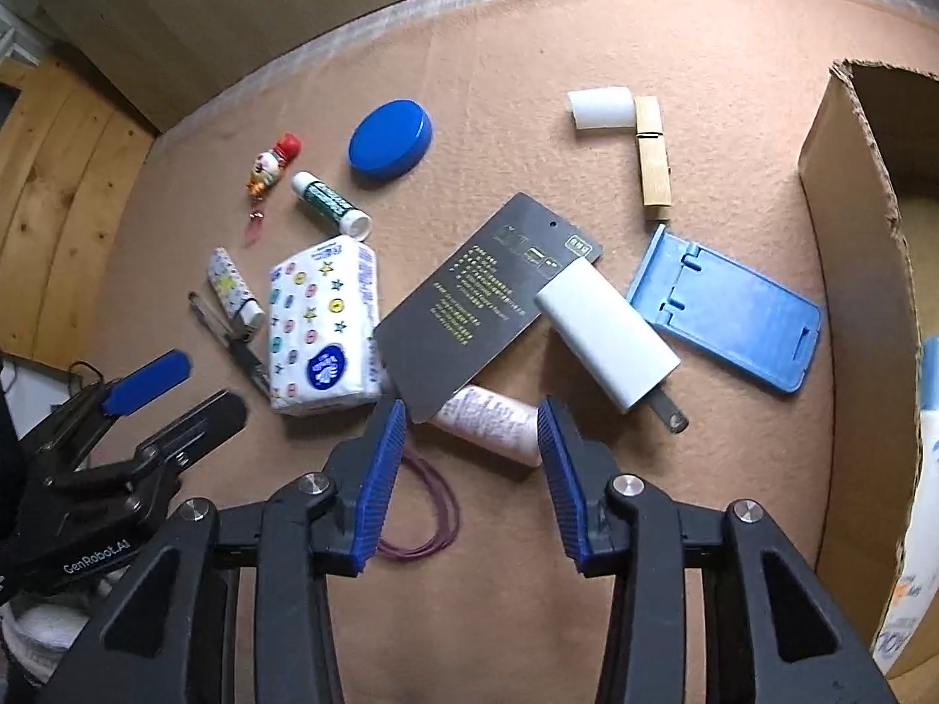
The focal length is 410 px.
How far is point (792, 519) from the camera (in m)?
0.10
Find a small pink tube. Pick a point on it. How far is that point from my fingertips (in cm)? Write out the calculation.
Where the fingertips would meet: at (473, 412), depth ≈ 12.9 cm
Small pink tube: at (491, 425), depth ≈ 13.7 cm
Ahead = object depth - fingertip depth = 13.7 - 12.9 = 0.8 cm
Right of the fingertips ≈ 0.6 cm
Down from the fingertips ≈ 0.7 cm
Distance = √(ahead² + right² + down²) = √(0.8² + 0.6² + 0.7²) = 1.2 cm
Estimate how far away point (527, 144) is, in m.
0.18
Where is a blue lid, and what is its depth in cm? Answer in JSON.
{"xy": [391, 138], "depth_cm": 20.5}
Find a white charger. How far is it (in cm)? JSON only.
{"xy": [608, 344], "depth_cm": 11.5}
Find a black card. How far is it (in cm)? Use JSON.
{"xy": [487, 297], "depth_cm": 16.8}
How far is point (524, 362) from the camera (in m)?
0.16
